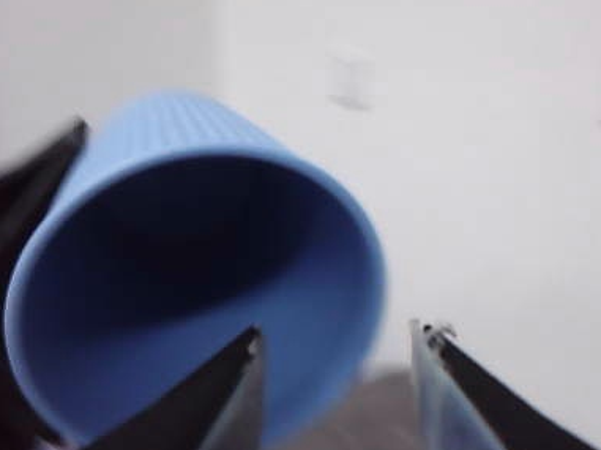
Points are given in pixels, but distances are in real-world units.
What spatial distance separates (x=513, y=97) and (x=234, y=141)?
83.6 centimetres

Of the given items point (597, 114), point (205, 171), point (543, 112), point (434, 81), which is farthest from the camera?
point (434, 81)

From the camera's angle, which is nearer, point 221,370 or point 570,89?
point 221,370

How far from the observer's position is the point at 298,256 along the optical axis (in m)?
0.20

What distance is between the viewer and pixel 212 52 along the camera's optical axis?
4.045 feet

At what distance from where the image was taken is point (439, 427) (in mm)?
112

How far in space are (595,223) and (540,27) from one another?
251 mm

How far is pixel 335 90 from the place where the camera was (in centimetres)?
110.2

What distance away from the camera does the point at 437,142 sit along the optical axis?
3.299 ft

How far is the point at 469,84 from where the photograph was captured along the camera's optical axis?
948 mm

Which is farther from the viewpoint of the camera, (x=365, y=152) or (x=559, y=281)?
(x=365, y=152)

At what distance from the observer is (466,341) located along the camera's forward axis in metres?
1.07

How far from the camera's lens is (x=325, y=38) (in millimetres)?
1093

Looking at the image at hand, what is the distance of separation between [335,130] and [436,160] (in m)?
0.18

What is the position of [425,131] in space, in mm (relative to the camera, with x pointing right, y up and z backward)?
(180, 135, -1015)

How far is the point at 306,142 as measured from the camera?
3.818 ft

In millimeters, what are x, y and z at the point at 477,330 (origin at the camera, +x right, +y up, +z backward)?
(261, -157, -1041)

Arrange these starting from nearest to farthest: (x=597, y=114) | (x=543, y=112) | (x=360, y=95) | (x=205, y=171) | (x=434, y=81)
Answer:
(x=205, y=171), (x=597, y=114), (x=543, y=112), (x=434, y=81), (x=360, y=95)

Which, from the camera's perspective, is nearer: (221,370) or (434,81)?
(221,370)

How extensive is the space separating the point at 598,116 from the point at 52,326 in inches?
31.22

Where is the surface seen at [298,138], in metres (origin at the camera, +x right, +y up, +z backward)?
(-0.003, 0.144, -1.172)

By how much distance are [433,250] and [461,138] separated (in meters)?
0.18

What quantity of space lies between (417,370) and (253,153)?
50 mm
